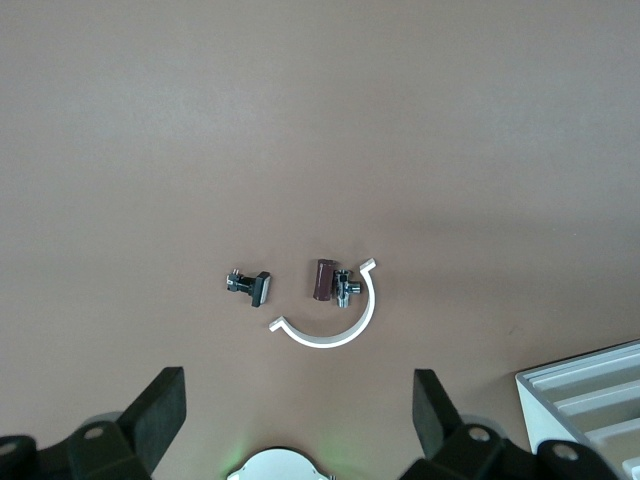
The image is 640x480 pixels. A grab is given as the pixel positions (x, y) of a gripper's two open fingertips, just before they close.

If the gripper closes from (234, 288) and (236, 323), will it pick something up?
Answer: No

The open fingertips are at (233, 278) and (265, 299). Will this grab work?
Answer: No

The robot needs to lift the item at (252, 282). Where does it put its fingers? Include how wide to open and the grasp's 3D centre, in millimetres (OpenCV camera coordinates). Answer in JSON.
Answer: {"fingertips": [[221, 286], [277, 282]], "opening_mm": 90, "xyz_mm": [-117, 64, 618]}

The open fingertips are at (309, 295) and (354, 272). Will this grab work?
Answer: Yes

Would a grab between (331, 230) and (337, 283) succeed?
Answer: No

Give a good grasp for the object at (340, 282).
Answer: [[330, 255], [333, 307]]

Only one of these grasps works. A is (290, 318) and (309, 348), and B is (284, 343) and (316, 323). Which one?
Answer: B

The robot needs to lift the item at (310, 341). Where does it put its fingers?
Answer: [[295, 347], [319, 326]]

